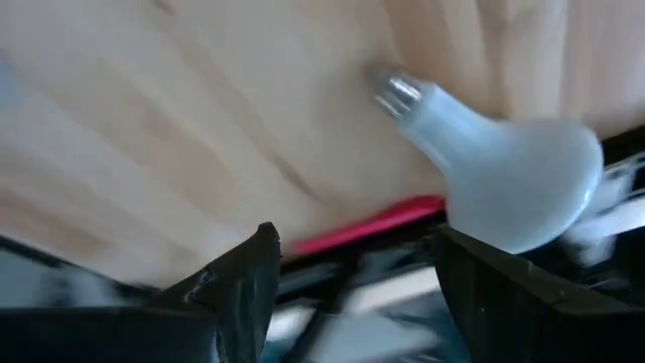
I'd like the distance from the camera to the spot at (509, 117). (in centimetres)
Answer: 21.0 cm
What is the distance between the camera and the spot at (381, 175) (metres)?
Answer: 0.236 m
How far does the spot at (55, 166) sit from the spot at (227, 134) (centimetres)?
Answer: 10.7 cm
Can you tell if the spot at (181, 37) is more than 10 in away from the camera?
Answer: no
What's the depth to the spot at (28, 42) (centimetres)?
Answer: 14.4 cm
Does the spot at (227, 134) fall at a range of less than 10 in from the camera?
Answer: yes
